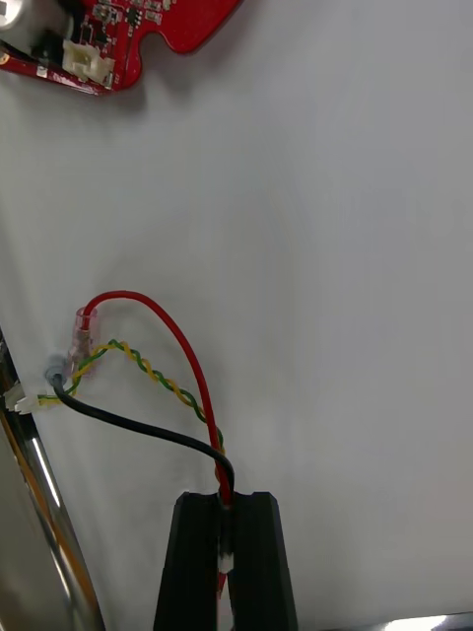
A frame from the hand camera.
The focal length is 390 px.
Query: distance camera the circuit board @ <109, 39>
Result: Roughly 8.7 cm.
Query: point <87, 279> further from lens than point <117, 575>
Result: no
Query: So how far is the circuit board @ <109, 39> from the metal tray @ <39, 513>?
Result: ~13.9 cm
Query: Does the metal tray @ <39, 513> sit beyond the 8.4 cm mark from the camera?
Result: yes
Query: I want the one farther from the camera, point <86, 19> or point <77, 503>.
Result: Point <77, 503> is more distant.
